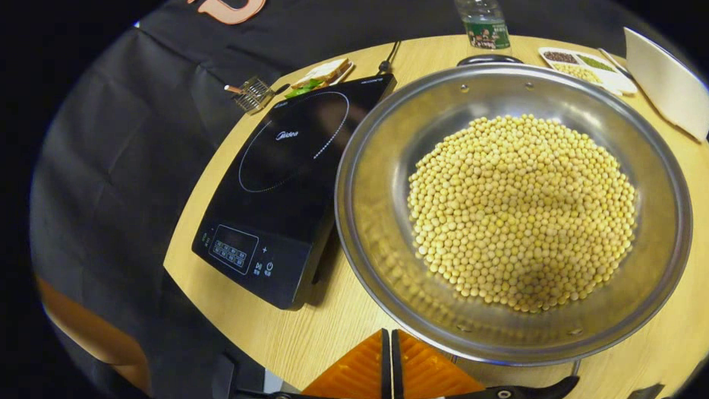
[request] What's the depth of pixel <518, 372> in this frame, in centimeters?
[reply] 11.4 cm.
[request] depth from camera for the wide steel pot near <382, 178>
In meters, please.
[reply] 0.226 m.
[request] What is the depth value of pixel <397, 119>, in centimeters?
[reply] 22.9 cm.
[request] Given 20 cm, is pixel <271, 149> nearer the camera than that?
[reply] No.
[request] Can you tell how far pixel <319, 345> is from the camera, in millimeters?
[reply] 204 mm.
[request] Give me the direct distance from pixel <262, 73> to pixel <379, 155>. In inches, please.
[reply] 30.9 in.
